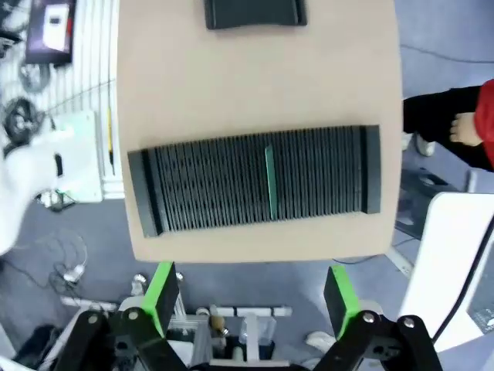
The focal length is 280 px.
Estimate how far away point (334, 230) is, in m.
0.579
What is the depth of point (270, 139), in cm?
50.9
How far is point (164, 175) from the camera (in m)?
0.521
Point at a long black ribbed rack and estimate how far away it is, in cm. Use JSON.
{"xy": [282, 175], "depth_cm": 52.6}
